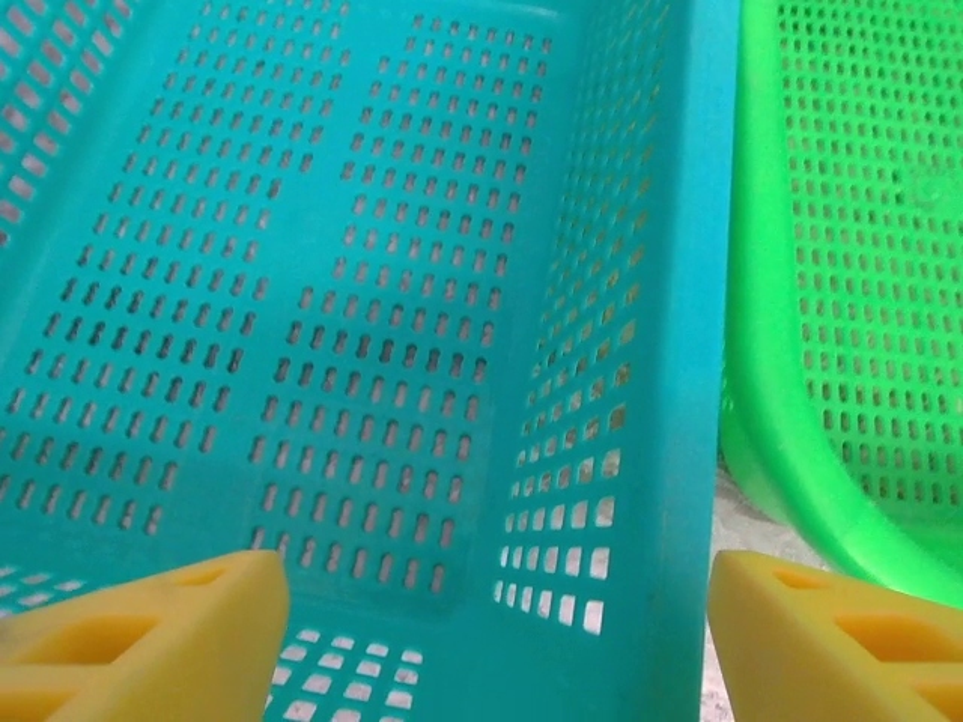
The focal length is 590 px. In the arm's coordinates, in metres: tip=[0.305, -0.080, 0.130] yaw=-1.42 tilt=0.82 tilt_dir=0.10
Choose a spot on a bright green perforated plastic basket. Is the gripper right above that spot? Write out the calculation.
Bright green perforated plastic basket: at (844, 397)
Where the gripper would land: (478, 589)
Gap right in the picture ≈ 0.143 m
Gap up in the picture ≈ 0.070 m
Picture right, in the arm's axes = (cos(yaw), sin(yaw)) = (cos(-1.42), sin(-1.42)) = (0.150, -0.989)
Picture up, in the arm's axes = (-sin(yaw), cos(yaw)) = (0.989, 0.150)
Move = gap right × picture right + gap up × picture up = 0.143 × (0.150, -0.989) + 0.070 × (0.989, 0.150) = (0.091, -0.131) m
Goal = tip + move = (0.305, -0.080) + (0.091, -0.131) = (0.396, -0.211) m
Distance to move = √(0.091² + (-0.131)²) = 0.160 m
Lined up (within 0.02 m)? 0.160 ≥ 0.02, so no
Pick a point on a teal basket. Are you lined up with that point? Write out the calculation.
Teal basket: at (363, 271)
Where the gripper would land: (478, 589)
Gap right in the picture ≈ -0.047 m
Gap up in the picture ≈ 0.119 m
Picture right, in the arm's axes = (cos(yaw), sin(yaw)) = (cos(-1.42), sin(-1.42)) = (0.150, -0.989)
Picture up, in the arm's axes = (-sin(yaw), cos(yaw)) = (0.989, 0.150)
Move = gap right × picture right + gap up × picture up = -0.047 × (0.150, -0.989) + 0.119 × (0.989, 0.150) = (0.111, 0.064) m
Goal = tip + move = (0.305, -0.080) + (0.111, 0.064) = (0.416, -0.016) m
Distance to move = √(0.111² + 0.064²) = 0.128 m
Lined up (within 0.02 m)? 0.128 ≥ 0.02, so no
